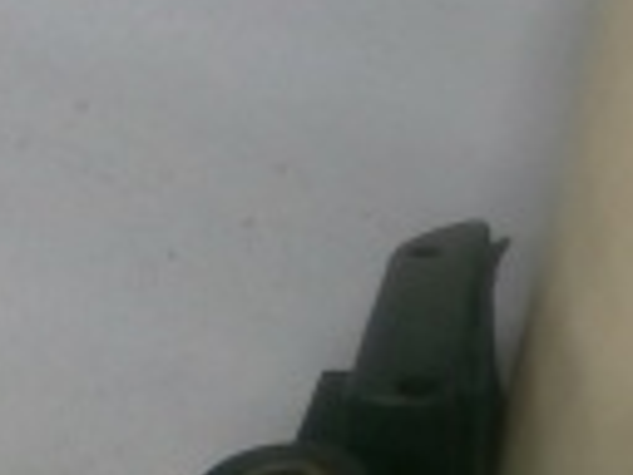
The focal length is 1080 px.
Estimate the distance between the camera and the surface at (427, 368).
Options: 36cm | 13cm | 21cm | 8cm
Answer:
8cm
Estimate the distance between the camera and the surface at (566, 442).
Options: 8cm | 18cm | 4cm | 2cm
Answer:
8cm
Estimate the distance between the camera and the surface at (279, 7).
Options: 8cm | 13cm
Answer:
13cm
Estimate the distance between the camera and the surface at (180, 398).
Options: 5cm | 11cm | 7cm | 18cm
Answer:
11cm
